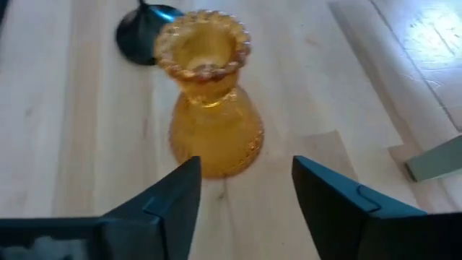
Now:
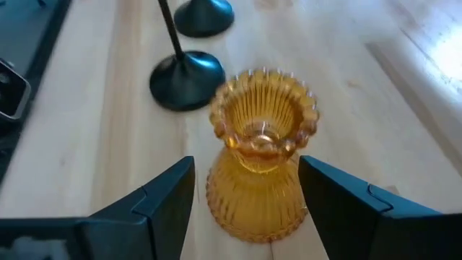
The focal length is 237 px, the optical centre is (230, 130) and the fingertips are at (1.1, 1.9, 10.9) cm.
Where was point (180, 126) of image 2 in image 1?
[148, 79]
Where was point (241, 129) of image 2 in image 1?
[189, 66]
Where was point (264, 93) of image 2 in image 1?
[207, 33]
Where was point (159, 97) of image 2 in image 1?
[127, 51]
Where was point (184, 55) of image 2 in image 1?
[147, 7]
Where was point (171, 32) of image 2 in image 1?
out of view
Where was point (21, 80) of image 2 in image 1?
out of view
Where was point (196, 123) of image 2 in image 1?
[162, 75]
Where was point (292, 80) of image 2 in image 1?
[230, 19]
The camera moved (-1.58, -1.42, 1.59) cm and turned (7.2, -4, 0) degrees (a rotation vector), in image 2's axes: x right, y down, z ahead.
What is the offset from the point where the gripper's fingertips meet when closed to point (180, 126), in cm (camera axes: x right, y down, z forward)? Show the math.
In image 1: (148, 79)
Lens distortion: small
Without the rotation = (148, 79) rotated by (-7.2, 4, 0) degrees = (167, 110)
Disparity in y = 110 - 126 = -16 px
Pixels from centre = 110 - 130 = -20 px
Depth = (focal length × move down - pixels from centre × move ahead) / disparity = (237 × (-1.42) - (-20) × 1.59) / (-16) = (-336.54 - (-31.8)) / (-16) = -304.74 / (-16) = 19.0 cm
Right of the camera = (x - centre x) × depth / focal length = (180 - 230) × 19.0 / 237 = -4.0 cm
Down from the camera = (y - centre y) × depth / focal length = (126 - 130) × 19.0 / 237 = -0.3 cm
From the fingertips = (right, down, depth) - fingertips = (-4.0, -0.3, 19.0) - (1.1, 1.9, 10.9) = (-5.1, -2.2, 8.1) cm
Would the fingertips close on that exact spot? no
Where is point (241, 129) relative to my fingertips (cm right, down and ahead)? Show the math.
In image 1: (189, 66)
Lens distortion: small
Without the rotation = (189, 66) rotated by (-7.2, 4, 0) degrees = (207, 98)
Disparity in x = 207 - 241 = -34 px
Pixels from centre = 207 - 230 = -23 px
Depth = (focal length × move right - pixels from centre × move ahead) / disparity = (237 × (-1.58) - (-23) × 1.59) / (-34) = (-374.46 - (-36.57)) / (-34) = -337.89 / (-34) = 9.9 cm
Right of the camera = (x - centre x) × depth / focal length = (241 - 230) × 9.9 / 237 = 0.5 cm
Down from the camera = (y - centre y) × depth / focal length = (129 - 130) × 9.9 / 237 = 0.0 cm
From the fingertips = (right, down, depth) - fingertips = (0.5, 0.0, 9.9) - (1.1, 1.9, 10.9) = (-0.6, -1.9, -1.0) cm
Would the fingertips close on that exact spot? no
